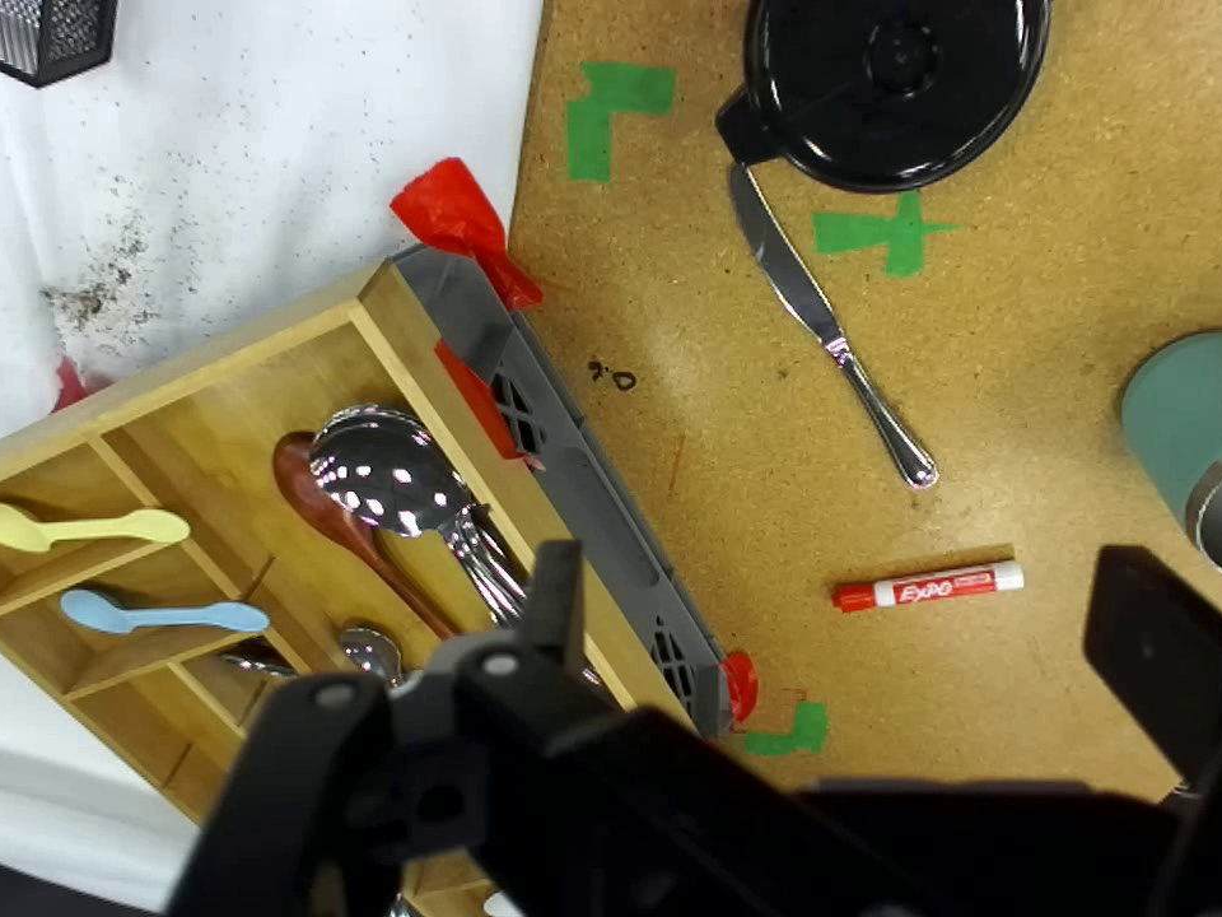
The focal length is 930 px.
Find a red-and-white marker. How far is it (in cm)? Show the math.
Pixel: (931, 586)
Endpoints: (833, 600), (1022, 573)
Size in the image = sqrt((1022 - 833)**2 + (600 - 573)**2) = 191 px
Physical size ~ 12.6 cm
Depth = focal length * physical size / size in the image = 930 * 12.6 / 191 = 61.4 cm
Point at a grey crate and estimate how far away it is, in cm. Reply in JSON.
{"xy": [605, 521], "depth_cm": 59.7}
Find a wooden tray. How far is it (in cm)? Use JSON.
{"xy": [134, 400], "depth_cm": 42.2}
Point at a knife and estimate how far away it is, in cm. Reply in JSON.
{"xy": [838, 350], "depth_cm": 54.6}
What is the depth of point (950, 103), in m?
0.402
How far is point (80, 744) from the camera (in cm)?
83.1
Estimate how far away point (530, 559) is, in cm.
44.7
